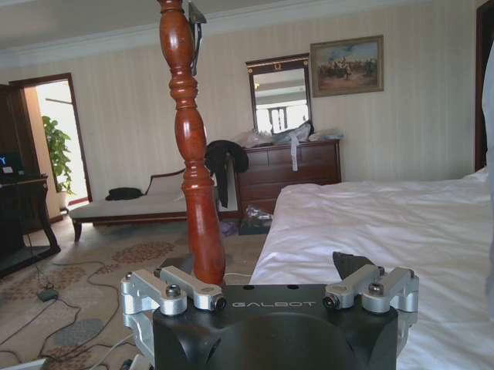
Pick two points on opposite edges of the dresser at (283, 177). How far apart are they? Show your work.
True size ≈ 114.8 cm
Edge pixels: (235, 183), (339, 171)
Size in pixels = √((339 − 235)² + (183 − 171)²) = 105 px
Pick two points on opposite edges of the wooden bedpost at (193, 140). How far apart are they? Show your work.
True size ≈ 7.1 cm
Edge pixels: (178, 143), (205, 139)
Size in pixels = √((205 − 178)² + (143 − 139)²) = 27 px
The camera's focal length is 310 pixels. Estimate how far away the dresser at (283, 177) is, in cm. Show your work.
Depth = focal length × true size ÷ size in pixels = 310 × 114.8 ÷ 105 = 338.9 cm
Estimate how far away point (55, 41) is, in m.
3.946
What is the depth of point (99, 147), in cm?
414.3
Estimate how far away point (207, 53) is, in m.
3.748
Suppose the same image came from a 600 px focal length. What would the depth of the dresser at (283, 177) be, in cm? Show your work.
Depth = focal length × true size ÷ size in pixels = 600 × 114.8 ÷ 105 = 656.0 cm
